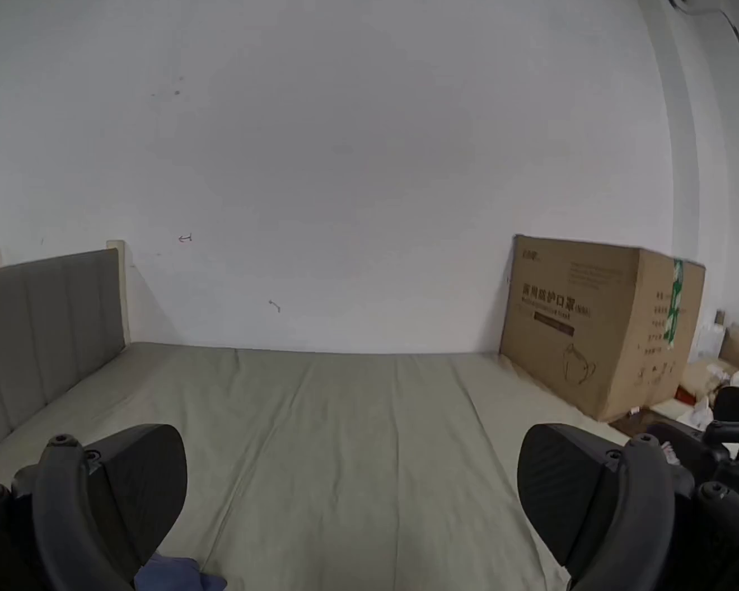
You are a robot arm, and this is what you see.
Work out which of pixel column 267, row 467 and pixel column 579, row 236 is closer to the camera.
Pixel column 267, row 467.
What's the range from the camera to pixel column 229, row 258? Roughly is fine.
That's 102 centimetres.
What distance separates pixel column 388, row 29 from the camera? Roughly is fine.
It's roughly 93 centimetres from the lens.
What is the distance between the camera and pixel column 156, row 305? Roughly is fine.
I'd estimate 100 centimetres.
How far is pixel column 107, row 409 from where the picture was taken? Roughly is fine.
56 centimetres or so.
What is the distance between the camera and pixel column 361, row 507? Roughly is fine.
Maybe 46 centimetres.
